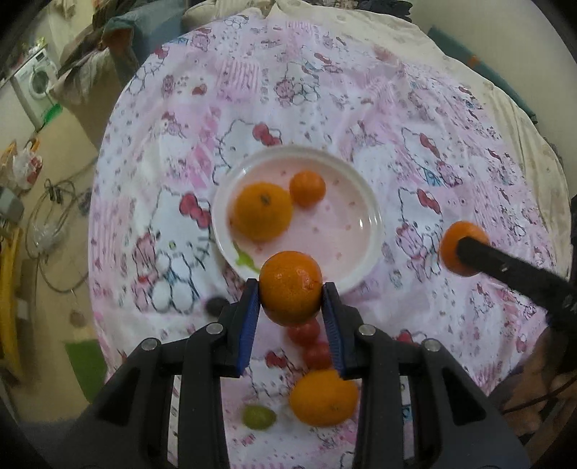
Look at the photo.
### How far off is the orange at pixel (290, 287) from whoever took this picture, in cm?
10.7 cm

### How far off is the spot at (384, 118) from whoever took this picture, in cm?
37.1 cm

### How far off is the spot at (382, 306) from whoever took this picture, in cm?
23.1 cm

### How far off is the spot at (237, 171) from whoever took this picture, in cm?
25.6 cm

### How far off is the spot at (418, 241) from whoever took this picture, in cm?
26.3 cm

